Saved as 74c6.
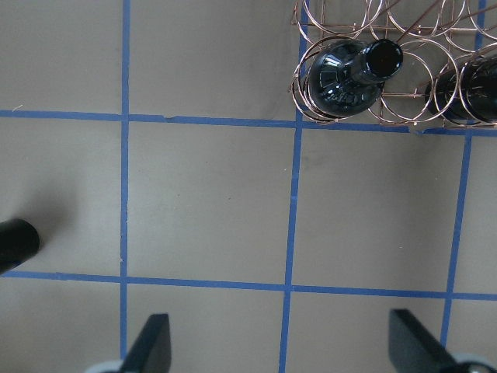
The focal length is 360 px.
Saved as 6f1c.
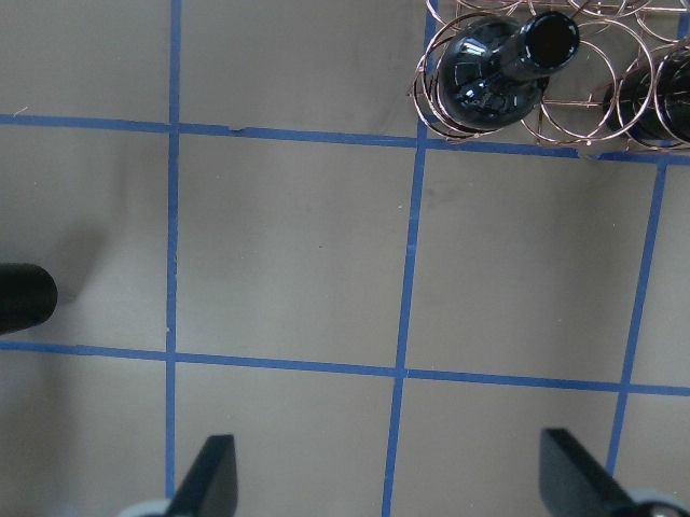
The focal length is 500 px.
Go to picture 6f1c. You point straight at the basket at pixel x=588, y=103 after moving 218 mm right and 178 mm up.
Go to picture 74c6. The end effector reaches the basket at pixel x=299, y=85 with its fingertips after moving 40 mm right, 146 mm up and 238 mm forward.
